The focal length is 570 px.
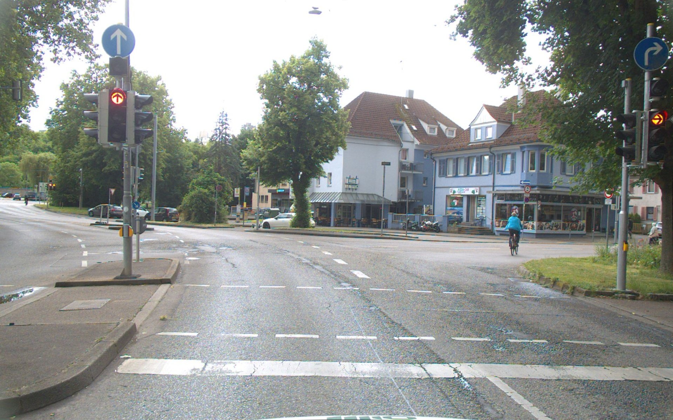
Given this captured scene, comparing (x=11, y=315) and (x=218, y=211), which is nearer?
(x=11, y=315)

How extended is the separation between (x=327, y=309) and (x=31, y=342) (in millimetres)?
4044

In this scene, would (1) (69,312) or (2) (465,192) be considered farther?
(2) (465,192)

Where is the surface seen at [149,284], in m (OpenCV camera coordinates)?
(-3.54, 1.37, 10.39)

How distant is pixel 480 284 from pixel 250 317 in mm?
6262

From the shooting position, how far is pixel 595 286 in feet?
36.3

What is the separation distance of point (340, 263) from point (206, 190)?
2951 cm

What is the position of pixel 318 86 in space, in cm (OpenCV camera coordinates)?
(-149, -726, 3582)

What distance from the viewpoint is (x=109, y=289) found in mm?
9987

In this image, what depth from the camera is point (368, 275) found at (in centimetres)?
1294

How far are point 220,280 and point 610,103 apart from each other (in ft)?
37.1

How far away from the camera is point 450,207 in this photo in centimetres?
5346

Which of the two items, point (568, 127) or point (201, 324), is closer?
point (201, 324)

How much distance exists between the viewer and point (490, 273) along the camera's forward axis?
15.0 m

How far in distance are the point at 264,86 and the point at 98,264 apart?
23.8 m

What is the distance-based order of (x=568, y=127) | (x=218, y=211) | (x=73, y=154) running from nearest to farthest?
1. (x=568, y=127)
2. (x=218, y=211)
3. (x=73, y=154)

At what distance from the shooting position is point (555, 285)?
12.4 m

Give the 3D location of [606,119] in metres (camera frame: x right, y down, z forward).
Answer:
(7.77, -2.45, 16.60)

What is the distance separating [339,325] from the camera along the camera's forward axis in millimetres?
7380

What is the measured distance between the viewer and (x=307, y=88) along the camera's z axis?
1431 inches

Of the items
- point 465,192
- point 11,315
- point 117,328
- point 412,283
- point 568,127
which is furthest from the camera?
point 465,192

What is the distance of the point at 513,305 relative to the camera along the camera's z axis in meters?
9.64

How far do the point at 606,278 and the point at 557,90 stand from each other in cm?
705
